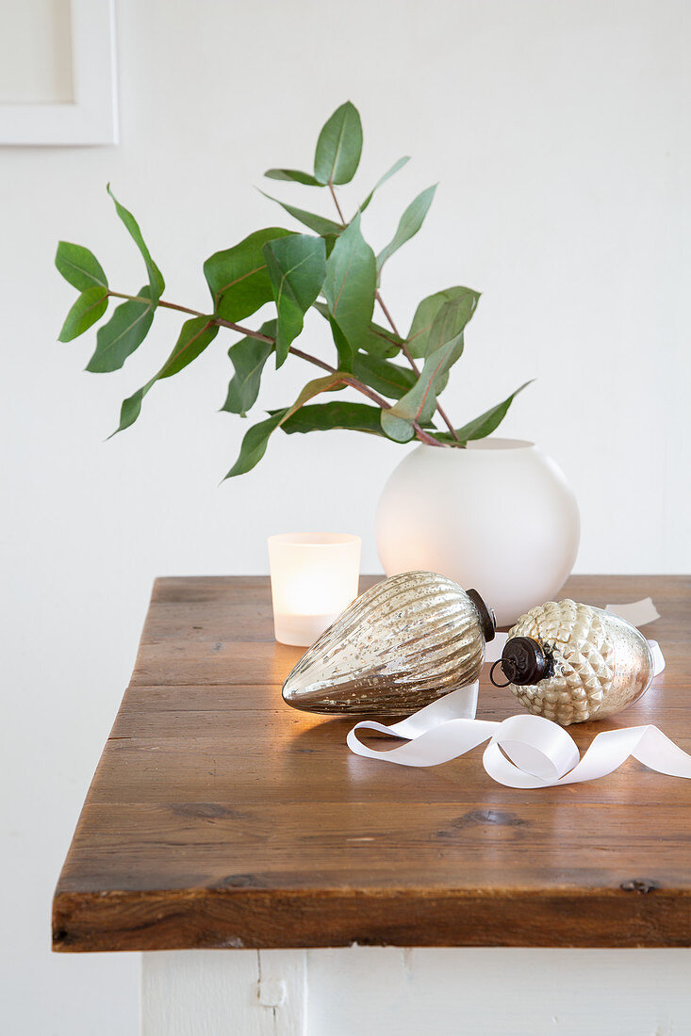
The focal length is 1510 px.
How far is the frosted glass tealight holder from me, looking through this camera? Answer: 120.0 cm
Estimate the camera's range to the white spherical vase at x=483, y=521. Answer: 119.0 cm
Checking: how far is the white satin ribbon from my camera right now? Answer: 95.9 cm
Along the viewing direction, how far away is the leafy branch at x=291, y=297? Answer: 106.6 cm
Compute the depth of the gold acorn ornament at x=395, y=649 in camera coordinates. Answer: 100.0 cm
